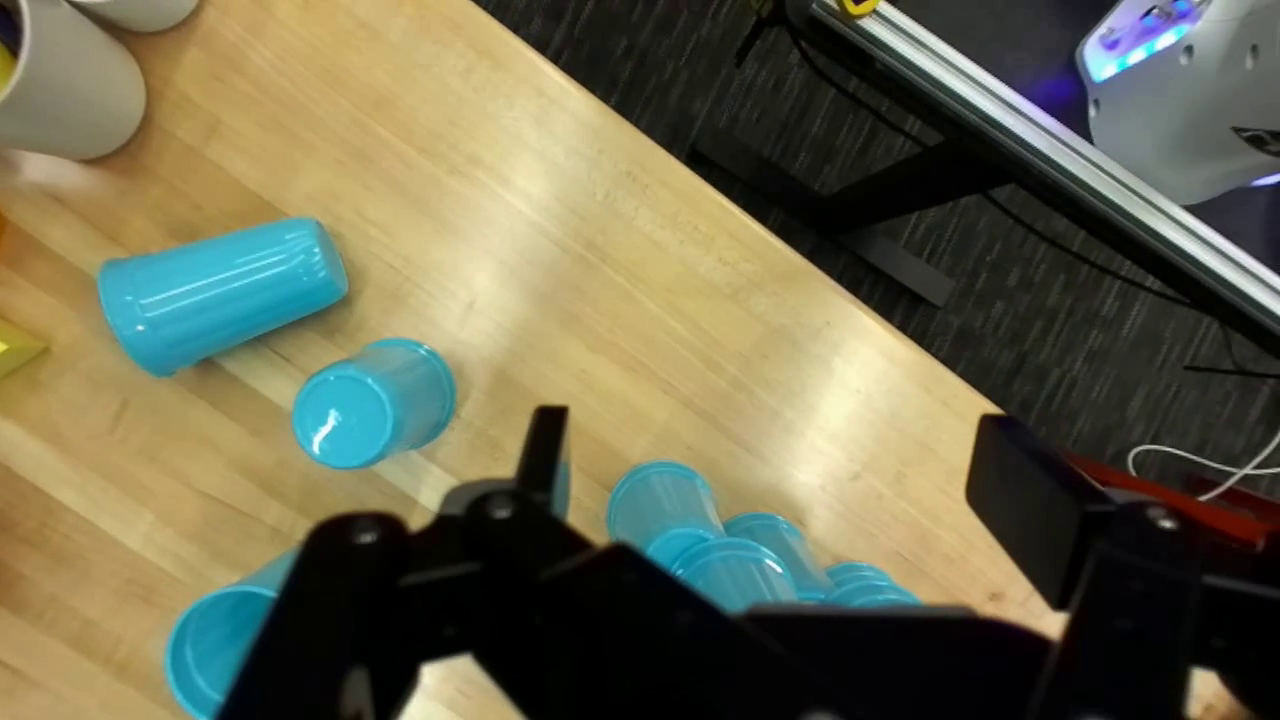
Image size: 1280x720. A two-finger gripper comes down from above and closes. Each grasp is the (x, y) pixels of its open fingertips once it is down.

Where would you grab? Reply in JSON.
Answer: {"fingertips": [[355, 343], [395, 474]]}

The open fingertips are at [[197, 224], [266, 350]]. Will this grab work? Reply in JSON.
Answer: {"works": true}

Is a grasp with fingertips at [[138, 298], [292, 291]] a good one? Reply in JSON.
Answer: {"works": false, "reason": "too_narrow"}

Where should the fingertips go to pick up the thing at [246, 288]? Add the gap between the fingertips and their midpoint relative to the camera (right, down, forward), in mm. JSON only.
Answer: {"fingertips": [[210, 221], [265, 353]], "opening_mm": 85, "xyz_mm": [-244, -44, 444]}

